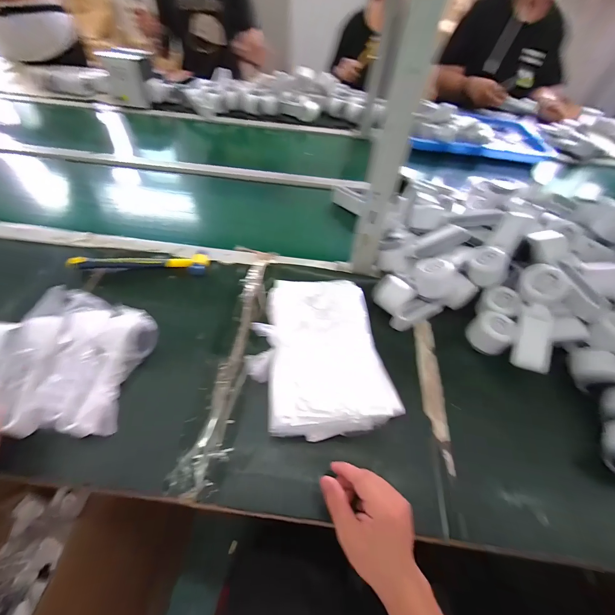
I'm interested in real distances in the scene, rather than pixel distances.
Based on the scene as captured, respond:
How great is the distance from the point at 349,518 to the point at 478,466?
9.94 inches

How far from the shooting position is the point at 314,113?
3.494 feet

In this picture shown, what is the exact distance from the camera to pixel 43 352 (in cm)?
40.2

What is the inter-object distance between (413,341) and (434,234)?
218mm

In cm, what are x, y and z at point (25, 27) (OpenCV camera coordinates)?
(-117.0, -116.1, 121.8)

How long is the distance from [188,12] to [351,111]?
2.831ft

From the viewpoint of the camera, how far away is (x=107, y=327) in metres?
0.409

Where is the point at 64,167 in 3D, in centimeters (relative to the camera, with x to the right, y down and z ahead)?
(-128.8, -74.2, 155.6)

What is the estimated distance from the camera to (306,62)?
1.879 meters

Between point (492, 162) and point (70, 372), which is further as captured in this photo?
point (492, 162)

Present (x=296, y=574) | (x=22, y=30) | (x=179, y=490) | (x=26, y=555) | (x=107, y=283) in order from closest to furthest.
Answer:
(x=179, y=490) < (x=296, y=574) < (x=107, y=283) < (x=26, y=555) < (x=22, y=30)

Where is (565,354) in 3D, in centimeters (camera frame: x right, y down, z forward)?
(44.0, 8.1, 50.0)

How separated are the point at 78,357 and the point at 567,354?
0.753 m

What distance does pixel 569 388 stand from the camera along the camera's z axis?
469 mm

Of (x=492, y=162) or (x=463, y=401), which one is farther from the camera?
(x=492, y=162)

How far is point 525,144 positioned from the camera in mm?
1008

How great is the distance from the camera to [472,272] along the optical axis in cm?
53.9

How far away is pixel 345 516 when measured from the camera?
0.315 m

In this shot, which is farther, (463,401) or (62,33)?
(62,33)

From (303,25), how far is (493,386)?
2.250 m

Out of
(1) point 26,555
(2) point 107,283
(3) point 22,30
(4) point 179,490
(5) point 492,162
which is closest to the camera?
(4) point 179,490

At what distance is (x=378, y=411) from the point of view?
0.385 metres

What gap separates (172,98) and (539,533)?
4.930ft
